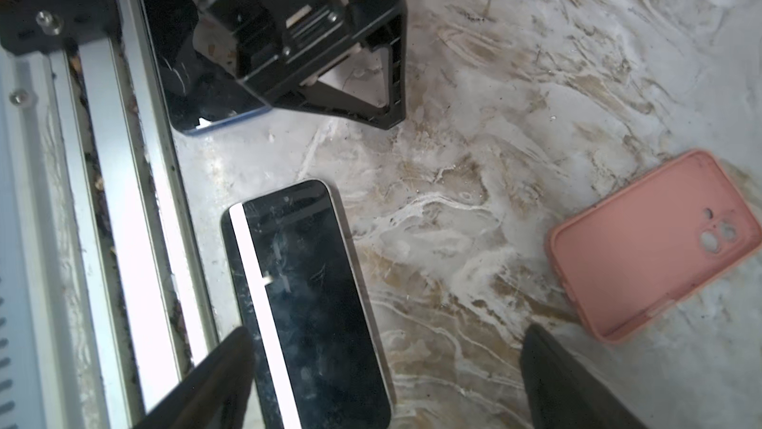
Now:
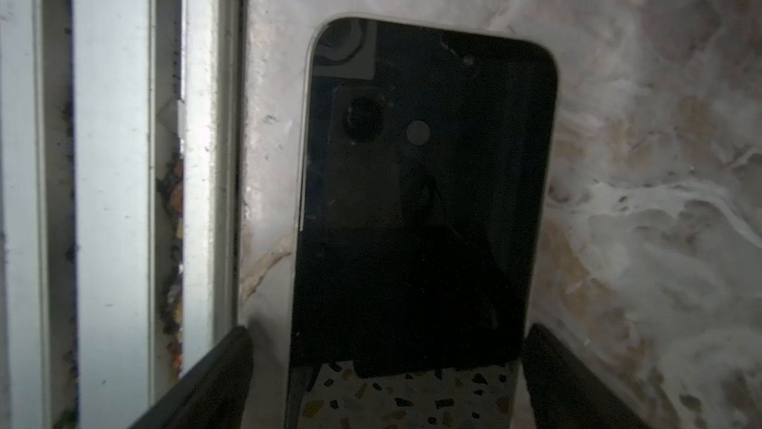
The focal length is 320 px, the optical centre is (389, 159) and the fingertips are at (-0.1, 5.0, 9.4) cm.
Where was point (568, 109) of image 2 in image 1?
[347, 193]
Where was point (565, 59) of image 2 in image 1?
[337, 174]
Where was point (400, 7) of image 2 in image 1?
[257, 189]
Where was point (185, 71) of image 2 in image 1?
[171, 260]
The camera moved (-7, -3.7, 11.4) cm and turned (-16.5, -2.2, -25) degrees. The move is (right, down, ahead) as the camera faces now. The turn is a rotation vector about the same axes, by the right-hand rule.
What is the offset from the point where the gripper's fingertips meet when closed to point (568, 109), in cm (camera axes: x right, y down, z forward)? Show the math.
Same point in image 1: (347, 193)
Lens distortion: small
Without the rotation = (347, 193) rotated by (16.5, 2.2, 25) degrees = (368, 84)
Shift in x = 368 - 568 = -200 px
Pixels from centre = 368 - 389 = -21 px
Depth = (focal length · move right - pixels from centre · move ahead) / shift = (320 · (-7) - (-21) · 11.4) / (-200) = (-2240 - (-239.4)) / (-200) = -2000.6 / (-200) = 10.0 cm
Right of the camera = (x - centre x) · depth / focal length = (568 - 389) · 10.0 / 320 = 5.6 cm
Down from the camera = (y - centre y) · depth / focal length = (109 - 159) · 10.0 / 320 = -1.6 cm
From the fingertips = (right, down, depth) - fingertips = (5.6, -1.6, 10.0) - (-0.1, 5.0, 9.4) = (5.7, -6.6, 0.6) cm
Between the fingers? no
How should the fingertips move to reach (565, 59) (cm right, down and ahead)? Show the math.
Same point in image 1: (337, 174)
Lens distortion: small
Without the rotation = (337, 174) rotated by (16.5, 2.2, 25) degrees = (366, 62)
Shift in x = 366 - 565 = -199 px
Pixels from centre = 366 - 389 = -23 px
Depth = (focal length · move right - pixels from centre · move ahead) / shift = (320 · (-7) - (-23) · 11.4) / (-199) = (-2240 - (-262.2)) / (-199) = -1977.8 / (-199) = 9.9 cm
Right of the camera ≈ 5.5 cm
Down from the camera ≈ -2.9 cm
From the fingertips = (right, down, depth) - fingertips = (5.5, -2.9, 9.9) - (-0.1, 5.0, 9.4) = (5.6, -7.9, 0.5) cm
Between the fingers? no
